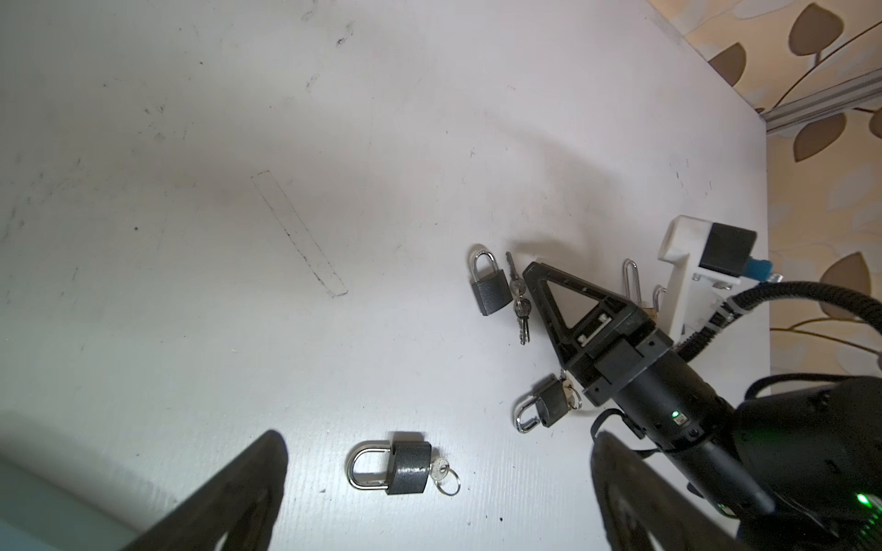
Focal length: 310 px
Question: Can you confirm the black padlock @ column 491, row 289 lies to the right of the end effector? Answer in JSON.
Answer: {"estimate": true}

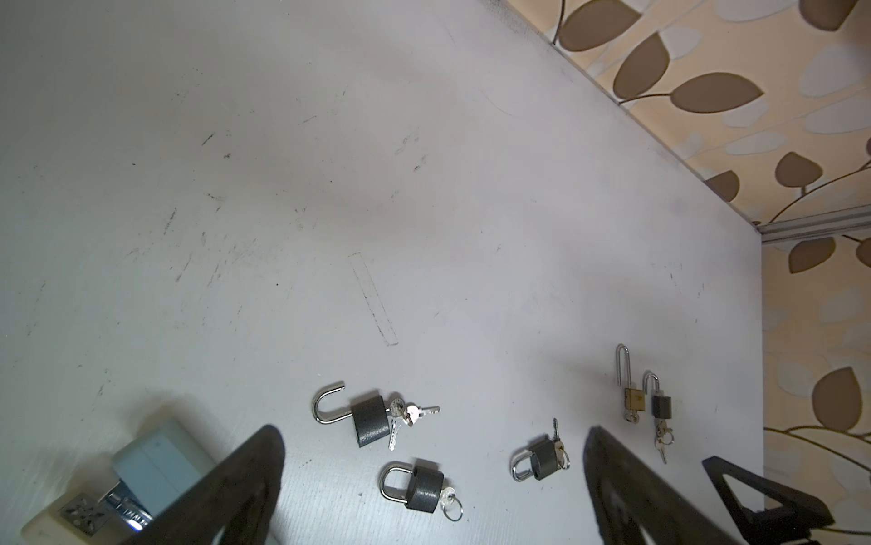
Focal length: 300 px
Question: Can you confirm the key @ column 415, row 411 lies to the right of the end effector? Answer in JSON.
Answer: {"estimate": false}

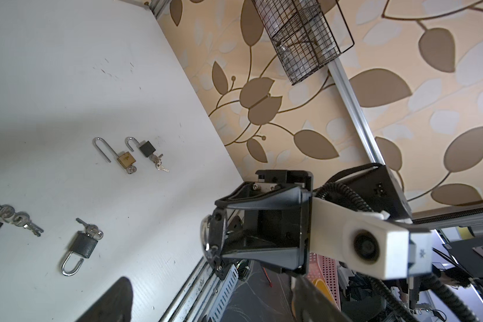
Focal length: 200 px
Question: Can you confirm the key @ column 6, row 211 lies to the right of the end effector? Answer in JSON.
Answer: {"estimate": false}

